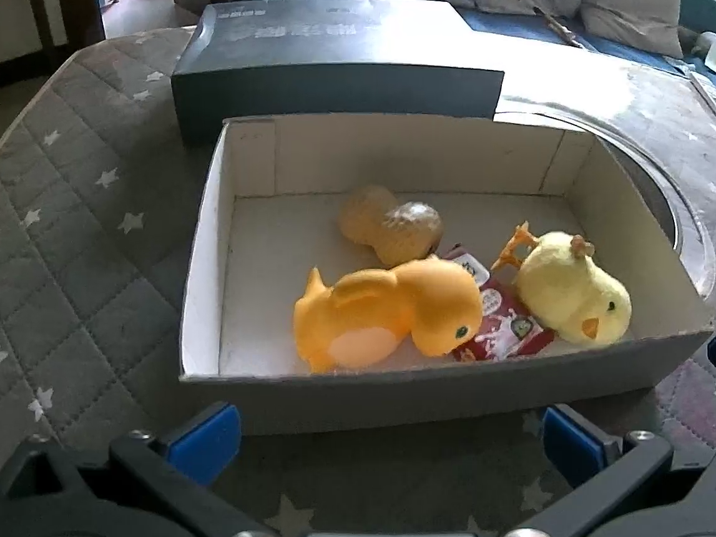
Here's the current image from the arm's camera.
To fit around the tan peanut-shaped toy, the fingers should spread thirty-seven millimetres.
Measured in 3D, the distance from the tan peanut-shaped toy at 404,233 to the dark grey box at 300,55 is one hundred ninety-one millimetres.
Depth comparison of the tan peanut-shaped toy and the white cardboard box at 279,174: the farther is the white cardboard box.
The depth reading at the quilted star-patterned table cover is two hundred fifty-two millimetres.
